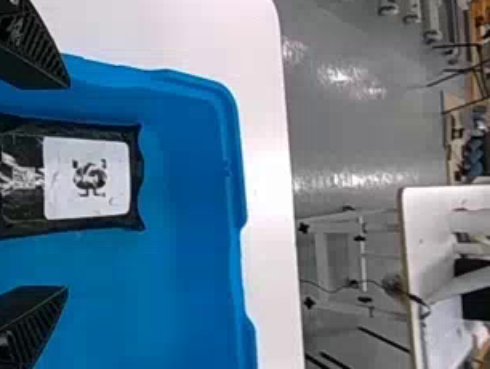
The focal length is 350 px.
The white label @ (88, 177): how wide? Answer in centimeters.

Roughly 7cm.

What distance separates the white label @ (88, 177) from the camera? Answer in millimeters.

It's about 256mm away.

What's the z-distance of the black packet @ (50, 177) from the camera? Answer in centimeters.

The depth is 24cm.

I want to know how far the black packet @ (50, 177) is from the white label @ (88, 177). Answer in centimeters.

About 3cm.

